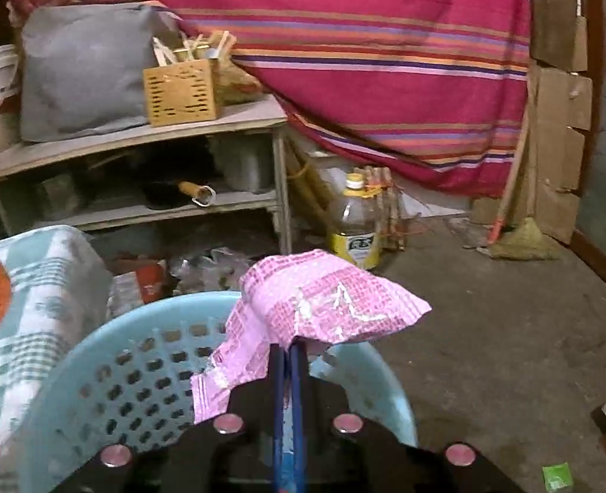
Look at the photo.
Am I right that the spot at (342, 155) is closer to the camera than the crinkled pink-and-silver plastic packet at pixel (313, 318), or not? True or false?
False.
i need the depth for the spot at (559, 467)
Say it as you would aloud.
Five hundred thirty-seven millimetres.
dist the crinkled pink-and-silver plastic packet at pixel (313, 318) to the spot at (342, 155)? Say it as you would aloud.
One thousand one hundred fifteen millimetres.
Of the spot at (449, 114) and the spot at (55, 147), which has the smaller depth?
The spot at (55, 147).
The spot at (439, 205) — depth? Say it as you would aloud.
One thousand four hundred seven millimetres.
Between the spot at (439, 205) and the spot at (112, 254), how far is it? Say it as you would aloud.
One thousand two hundred eighteen millimetres.
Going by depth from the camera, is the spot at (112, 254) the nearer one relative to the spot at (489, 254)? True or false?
True.
